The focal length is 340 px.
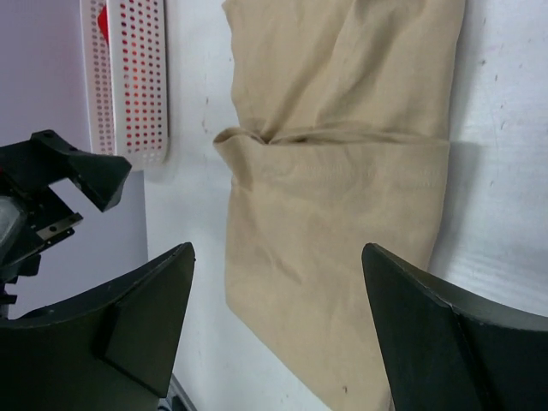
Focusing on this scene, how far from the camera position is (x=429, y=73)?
19.3 cm

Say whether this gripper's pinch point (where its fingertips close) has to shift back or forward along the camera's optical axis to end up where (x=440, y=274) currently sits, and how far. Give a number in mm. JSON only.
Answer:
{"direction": "forward", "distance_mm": 50}

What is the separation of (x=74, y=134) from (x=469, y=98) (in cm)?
69.0

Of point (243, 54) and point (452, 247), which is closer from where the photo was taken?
point (452, 247)

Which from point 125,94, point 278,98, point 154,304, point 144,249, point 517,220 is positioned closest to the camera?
point 154,304

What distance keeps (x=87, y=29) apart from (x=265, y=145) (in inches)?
21.66

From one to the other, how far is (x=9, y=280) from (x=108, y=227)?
1.134 feet

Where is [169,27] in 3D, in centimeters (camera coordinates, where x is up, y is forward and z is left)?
(27.3, 49.8, 16.6)

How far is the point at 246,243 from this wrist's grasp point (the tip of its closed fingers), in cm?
22.9

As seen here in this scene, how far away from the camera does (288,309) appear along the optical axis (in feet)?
1.059

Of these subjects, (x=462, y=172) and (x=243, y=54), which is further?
(x=243, y=54)

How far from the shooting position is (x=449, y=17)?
179 mm

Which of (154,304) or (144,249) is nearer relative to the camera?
(154,304)

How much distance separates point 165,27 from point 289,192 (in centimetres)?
38.5

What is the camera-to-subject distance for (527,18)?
6.06 inches

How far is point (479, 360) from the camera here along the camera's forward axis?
0.062 metres

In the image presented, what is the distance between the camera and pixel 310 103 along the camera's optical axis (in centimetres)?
27.2

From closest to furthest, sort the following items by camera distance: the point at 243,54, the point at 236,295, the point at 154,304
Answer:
the point at 154,304 < the point at 243,54 < the point at 236,295

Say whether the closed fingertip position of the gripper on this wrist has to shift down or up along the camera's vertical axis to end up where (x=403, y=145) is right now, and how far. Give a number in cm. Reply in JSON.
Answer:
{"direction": "up", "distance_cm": 5.8}

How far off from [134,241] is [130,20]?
17.20 inches

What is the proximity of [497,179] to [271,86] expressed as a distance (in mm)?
207

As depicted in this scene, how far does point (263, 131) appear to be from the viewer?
31.6cm

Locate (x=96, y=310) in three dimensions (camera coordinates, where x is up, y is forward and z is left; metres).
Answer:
(-0.023, 0.076, 0.042)

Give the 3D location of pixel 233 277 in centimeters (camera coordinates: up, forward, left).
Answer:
(-8.1, 40.7, 5.7)

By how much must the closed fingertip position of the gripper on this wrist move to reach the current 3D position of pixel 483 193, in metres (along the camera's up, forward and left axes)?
(0.027, 0.027, -0.108)

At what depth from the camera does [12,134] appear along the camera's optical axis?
58.7cm

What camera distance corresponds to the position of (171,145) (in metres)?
0.535
